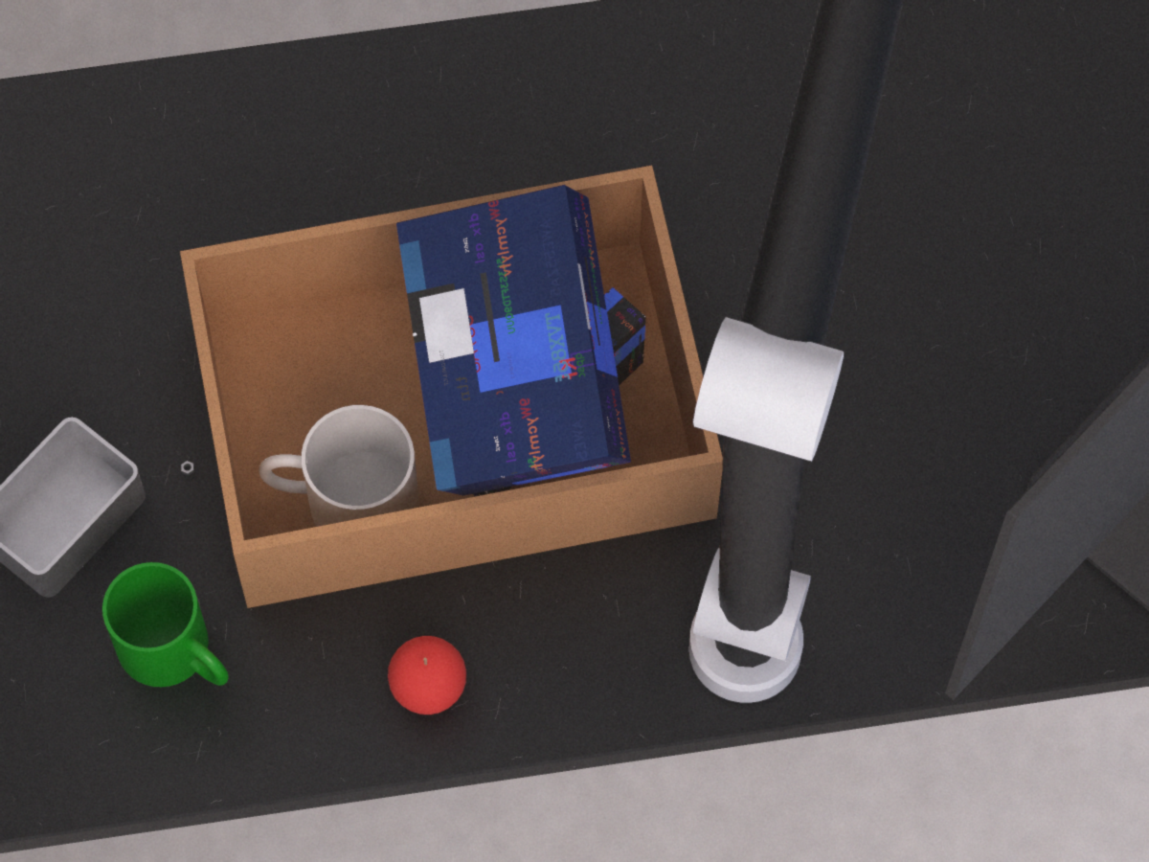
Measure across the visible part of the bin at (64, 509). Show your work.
Physical size ≈ 9.0 cm
Edge pixels: (18, 466), (102, 545)
Size in the image = √((102 - 18)² + (545 - 466)²) = 115 px
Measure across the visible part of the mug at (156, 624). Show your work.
Physical size ≈ 10.2 cm
Edge pixels: (133, 566), (179, 682)
Size in the image = √((179 - 133)² + (682 - 566)²) = 125 px
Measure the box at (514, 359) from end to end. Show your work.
Physical size ≈ 21.6 cm
Edge pixels: (489, 201), (534, 481)
Size in the image = √((534 - 489)² + (481 - 201)²) = 284 px
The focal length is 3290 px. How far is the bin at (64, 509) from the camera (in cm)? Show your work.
Distance from the camera = focal length × physical size / size in the image = 3290 × 9.0 / 115 = 257.5 cm
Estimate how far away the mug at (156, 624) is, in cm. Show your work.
Distance from the camera = focal length × physical size / size in the image = 3290 × 10.2 / 125 = 268.5 cm
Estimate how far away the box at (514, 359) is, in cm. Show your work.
Distance from the camera = focal length × physical size / size in the image = 3290 × 21.6 / 284 = 250.2 cm
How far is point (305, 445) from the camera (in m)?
2.56
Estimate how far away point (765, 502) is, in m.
2.10
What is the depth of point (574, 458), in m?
2.47
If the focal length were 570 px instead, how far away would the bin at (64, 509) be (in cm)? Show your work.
Distance from the camera = focal length × physical size / size in the image = 570 × 9.0 / 115 = 44.6 cm
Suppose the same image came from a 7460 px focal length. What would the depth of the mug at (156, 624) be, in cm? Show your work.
Distance from the camera = focal length × physical size / size in the image = 7460 × 10.2 / 125 = 608.7 cm
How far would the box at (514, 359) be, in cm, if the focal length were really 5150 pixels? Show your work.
Distance from the camera = focal length × physical size / size in the image = 5150 × 21.6 / 284 = 391.7 cm
